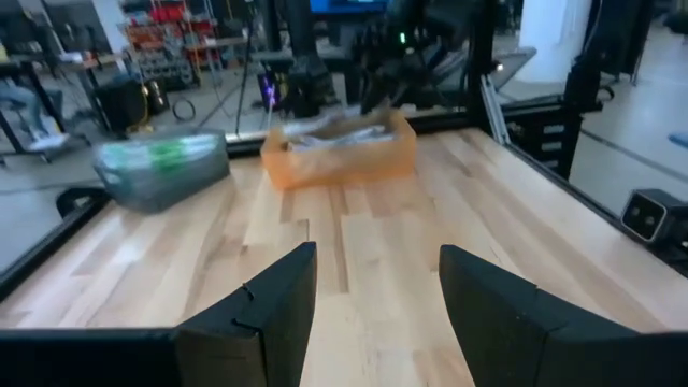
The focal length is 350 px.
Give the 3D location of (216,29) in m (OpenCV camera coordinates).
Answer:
(-1.852, -2.373, 4.908)

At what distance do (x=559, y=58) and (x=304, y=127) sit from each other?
3.993 metres

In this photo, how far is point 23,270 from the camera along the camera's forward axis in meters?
0.438

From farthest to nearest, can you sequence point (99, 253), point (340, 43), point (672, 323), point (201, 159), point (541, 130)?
point (340, 43), point (541, 130), point (201, 159), point (99, 253), point (672, 323)

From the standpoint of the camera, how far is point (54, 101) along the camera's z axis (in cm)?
380.0

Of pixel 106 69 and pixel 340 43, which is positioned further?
pixel 106 69

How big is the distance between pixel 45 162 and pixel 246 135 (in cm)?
382.1

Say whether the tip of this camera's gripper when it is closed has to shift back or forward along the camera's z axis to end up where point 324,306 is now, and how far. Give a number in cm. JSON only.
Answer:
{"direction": "forward", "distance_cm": 23.5}

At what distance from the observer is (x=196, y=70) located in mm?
4967

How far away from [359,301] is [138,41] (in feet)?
17.628

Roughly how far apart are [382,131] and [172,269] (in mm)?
426

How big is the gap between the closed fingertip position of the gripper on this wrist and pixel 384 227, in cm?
34.9

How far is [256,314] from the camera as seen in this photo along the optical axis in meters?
0.063

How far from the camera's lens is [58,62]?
11.717ft

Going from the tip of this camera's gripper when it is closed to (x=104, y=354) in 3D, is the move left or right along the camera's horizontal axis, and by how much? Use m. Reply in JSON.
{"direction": "left", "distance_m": 0.035}

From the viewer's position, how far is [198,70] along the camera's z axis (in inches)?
196.00

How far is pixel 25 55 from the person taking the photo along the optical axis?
3.254 metres

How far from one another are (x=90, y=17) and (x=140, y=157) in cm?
492.4

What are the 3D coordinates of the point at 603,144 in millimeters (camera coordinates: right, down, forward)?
(1919, -390, 2579)

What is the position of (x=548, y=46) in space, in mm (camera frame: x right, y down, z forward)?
(2124, -1579, 3632)

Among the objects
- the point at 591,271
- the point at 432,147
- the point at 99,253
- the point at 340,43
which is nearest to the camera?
the point at 591,271

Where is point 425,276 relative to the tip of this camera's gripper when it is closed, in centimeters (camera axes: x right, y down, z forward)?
(7.2, 6.5, 25.6)

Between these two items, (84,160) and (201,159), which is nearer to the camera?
(201,159)

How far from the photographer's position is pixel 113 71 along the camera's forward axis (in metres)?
4.242

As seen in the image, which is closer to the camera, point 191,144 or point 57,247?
point 57,247

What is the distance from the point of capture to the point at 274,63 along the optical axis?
1.146 meters

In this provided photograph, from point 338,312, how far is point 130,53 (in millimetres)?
5366
